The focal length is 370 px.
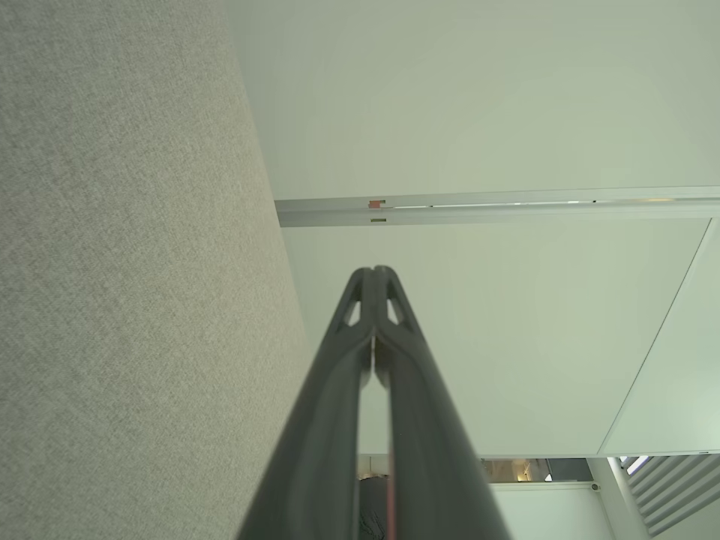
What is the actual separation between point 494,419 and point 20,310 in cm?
127.8

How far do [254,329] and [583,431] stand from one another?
4.147ft

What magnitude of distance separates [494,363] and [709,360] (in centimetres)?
55.8

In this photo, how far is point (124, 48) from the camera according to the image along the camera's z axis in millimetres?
192

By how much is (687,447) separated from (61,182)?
66.42 inches

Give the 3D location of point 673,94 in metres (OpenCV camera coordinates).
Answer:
(0.556, -0.310, 0.613)

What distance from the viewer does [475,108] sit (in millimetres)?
657

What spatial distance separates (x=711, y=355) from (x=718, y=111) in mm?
664

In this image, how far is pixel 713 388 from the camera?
99.8 cm

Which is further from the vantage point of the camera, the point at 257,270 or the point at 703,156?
the point at 703,156

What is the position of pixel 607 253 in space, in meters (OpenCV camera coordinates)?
(0.551, -0.038, 0.803)

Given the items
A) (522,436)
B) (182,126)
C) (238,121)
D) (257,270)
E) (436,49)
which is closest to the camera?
(182,126)

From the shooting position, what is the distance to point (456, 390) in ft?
3.656

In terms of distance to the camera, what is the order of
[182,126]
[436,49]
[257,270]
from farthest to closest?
[436,49] > [257,270] > [182,126]

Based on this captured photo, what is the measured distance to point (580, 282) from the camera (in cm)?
85.6

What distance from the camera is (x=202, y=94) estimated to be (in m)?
0.272

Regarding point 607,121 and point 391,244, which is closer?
point 607,121

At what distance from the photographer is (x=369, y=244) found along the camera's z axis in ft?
2.793

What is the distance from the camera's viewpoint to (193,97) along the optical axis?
259mm

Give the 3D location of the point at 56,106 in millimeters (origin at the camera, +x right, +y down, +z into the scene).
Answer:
(-135, -73, 154)

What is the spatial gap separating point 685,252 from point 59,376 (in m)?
1.062

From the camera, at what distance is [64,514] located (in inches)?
6.65
